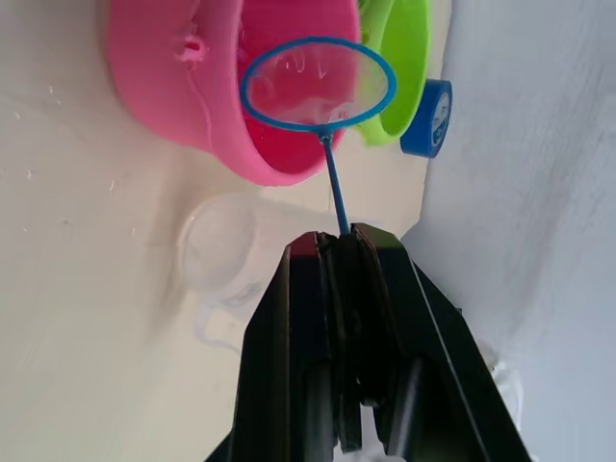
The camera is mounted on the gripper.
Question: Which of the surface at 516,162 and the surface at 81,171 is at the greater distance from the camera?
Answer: The surface at 516,162 is deeper.

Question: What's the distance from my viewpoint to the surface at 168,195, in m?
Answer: It's roughly 0.237m from the lens.

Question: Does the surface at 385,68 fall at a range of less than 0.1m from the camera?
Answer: No.

